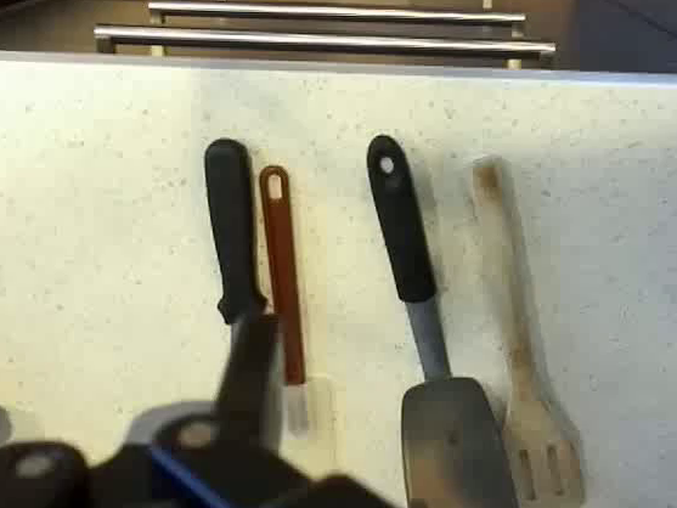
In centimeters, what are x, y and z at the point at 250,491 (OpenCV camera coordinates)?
(-1.0, 2.8, 10.6)

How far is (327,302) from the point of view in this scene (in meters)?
0.654

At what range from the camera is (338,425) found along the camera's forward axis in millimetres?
692

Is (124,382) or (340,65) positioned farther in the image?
(124,382)

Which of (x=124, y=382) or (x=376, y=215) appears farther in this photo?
(x=124, y=382)

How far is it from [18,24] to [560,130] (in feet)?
1.597

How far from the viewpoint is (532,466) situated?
0.673m

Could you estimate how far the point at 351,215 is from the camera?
627 mm

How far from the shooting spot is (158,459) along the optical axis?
114 millimetres

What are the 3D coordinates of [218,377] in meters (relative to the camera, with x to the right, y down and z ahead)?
(-0.092, 0.095, 0.683)

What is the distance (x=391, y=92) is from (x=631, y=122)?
16.0 centimetres

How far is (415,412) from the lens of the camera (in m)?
0.669

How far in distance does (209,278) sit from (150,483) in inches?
21.37

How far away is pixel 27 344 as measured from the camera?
684 millimetres

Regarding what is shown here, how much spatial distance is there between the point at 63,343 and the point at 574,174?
1.301ft

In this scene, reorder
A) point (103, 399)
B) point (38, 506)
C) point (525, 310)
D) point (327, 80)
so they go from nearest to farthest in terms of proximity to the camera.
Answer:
point (38, 506), point (327, 80), point (525, 310), point (103, 399)

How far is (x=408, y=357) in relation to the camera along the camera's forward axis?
2.192ft
